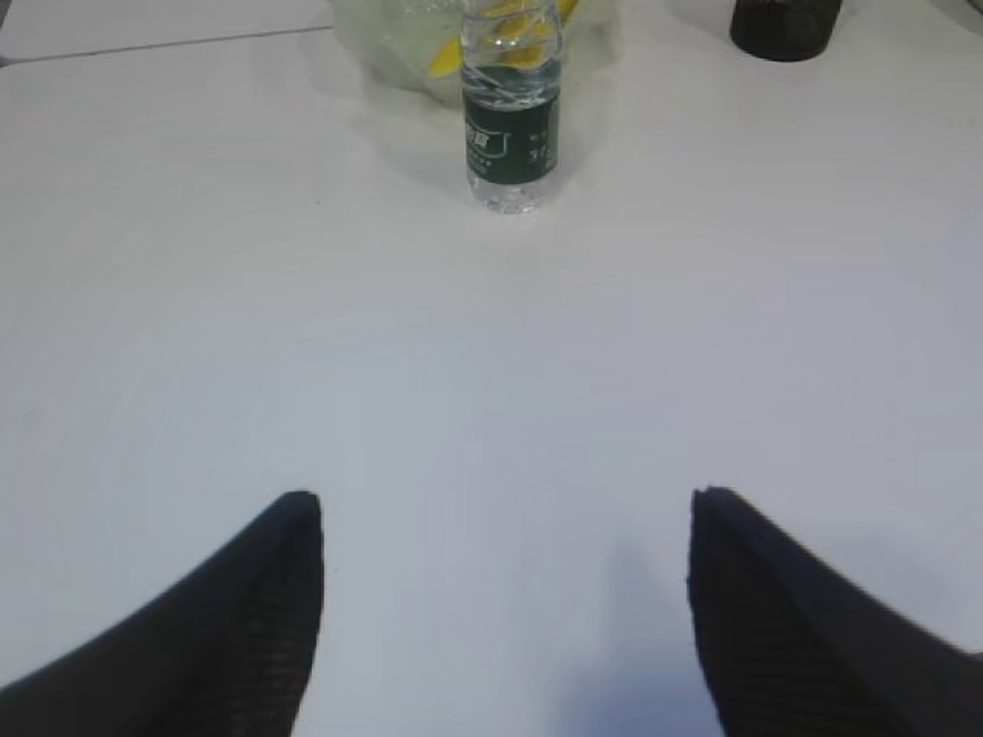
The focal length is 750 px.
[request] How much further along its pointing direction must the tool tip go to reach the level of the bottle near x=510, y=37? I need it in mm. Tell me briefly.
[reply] 339mm from the fingertips.
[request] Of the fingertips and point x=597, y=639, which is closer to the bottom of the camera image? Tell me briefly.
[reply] Point x=597, y=639 is closer to the bottom edge than the fingertips.
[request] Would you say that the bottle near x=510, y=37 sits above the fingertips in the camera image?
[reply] Yes.
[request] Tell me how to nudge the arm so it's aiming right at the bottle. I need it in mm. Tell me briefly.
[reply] 5mm right and 80mm up, roughly.
